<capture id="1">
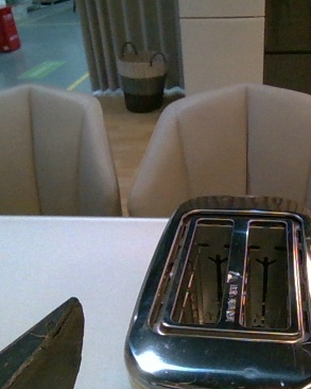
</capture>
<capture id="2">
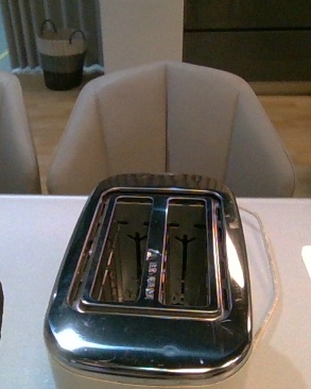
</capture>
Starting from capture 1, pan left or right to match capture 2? right
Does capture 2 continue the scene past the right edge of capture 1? yes
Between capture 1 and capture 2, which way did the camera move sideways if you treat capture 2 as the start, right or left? left
